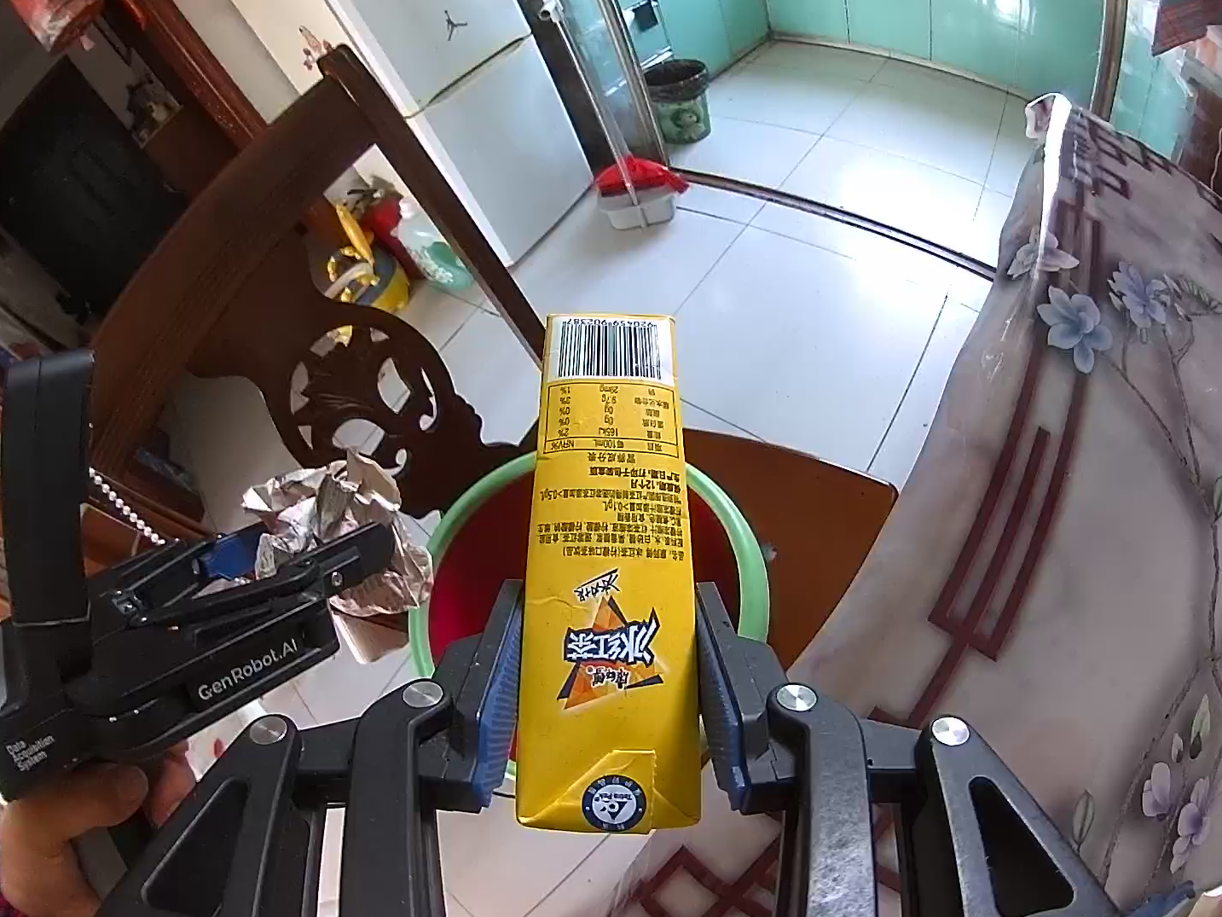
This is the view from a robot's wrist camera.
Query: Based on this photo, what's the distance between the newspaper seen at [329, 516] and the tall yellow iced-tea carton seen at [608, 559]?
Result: 13.2 centimeters
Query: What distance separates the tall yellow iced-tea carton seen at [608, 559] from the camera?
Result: 11.0 centimeters
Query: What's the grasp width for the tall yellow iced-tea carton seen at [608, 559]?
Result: 3.6 centimeters
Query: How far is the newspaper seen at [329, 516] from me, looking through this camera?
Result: 18.6 centimeters
